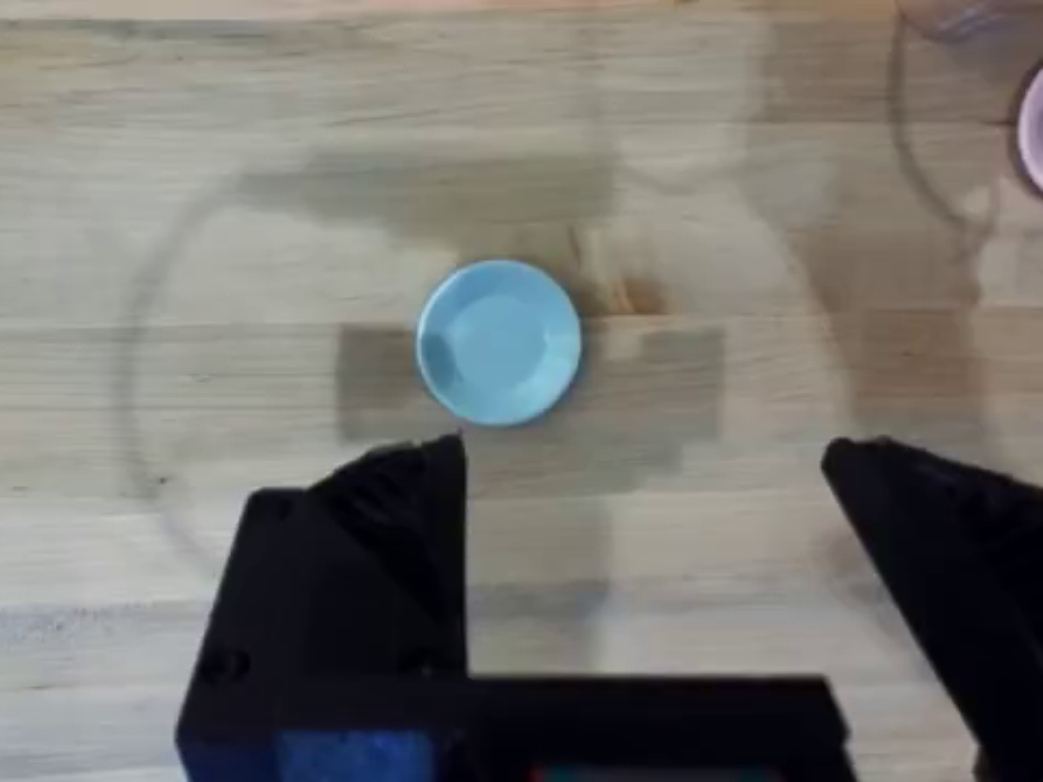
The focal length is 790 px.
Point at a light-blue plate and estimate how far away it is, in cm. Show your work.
Location: (500, 344)
Opposite edges: (413, 344), (583, 344)
Size in the image = 583 - 413 = 170 px
Physical size ~ 8.2 cm
Depth = focal length * physical size / size in the image = 790 * 8.2 / 170 = 38.1 cm
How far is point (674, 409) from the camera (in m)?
0.404
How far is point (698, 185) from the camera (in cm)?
38.6
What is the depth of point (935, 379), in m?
0.411
